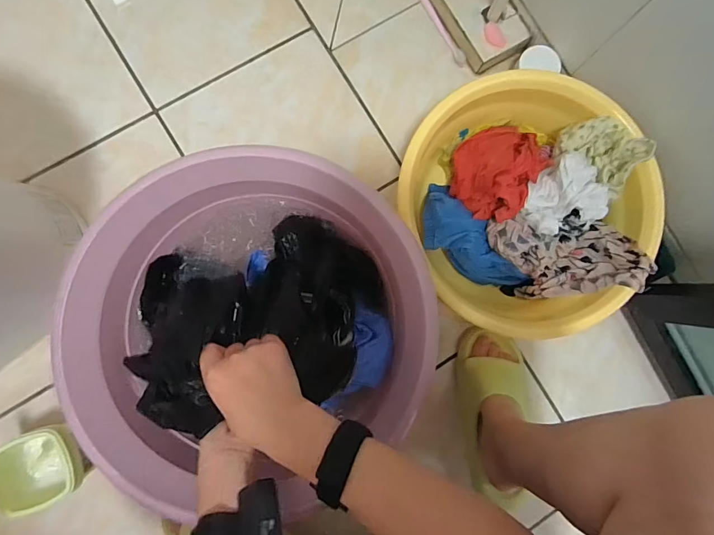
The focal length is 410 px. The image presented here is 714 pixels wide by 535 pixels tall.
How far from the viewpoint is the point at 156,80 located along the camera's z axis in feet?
2.293

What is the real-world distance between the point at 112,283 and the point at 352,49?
0.538 meters

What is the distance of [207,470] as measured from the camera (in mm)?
421

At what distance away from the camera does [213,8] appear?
0.705m

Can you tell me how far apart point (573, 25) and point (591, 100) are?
5.01 inches

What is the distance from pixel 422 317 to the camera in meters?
0.512

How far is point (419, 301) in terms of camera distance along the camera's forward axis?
1.688 feet

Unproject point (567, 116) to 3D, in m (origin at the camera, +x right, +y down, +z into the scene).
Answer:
(0.337, -0.243, 0.625)

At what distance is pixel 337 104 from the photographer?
0.709 metres

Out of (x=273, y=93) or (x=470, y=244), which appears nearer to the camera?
(x=470, y=244)

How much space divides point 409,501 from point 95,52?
0.819 metres

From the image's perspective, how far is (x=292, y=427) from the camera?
1.140ft

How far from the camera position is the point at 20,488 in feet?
1.886

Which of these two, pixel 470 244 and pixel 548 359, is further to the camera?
pixel 548 359

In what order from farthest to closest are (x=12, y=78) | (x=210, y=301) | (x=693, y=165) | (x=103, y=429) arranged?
1. (x=12, y=78)
2. (x=693, y=165)
3. (x=103, y=429)
4. (x=210, y=301)

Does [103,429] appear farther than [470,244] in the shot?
No

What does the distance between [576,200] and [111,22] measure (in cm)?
80.6

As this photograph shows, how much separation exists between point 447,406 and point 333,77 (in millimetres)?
597

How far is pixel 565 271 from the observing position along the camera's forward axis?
0.623 metres

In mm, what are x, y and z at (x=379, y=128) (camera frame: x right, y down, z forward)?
(40, -243, 700)

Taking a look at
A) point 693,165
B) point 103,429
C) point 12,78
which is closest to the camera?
point 103,429

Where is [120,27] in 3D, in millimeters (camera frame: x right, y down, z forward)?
(-399, -410, 700)

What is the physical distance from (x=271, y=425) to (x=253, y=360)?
0.062m
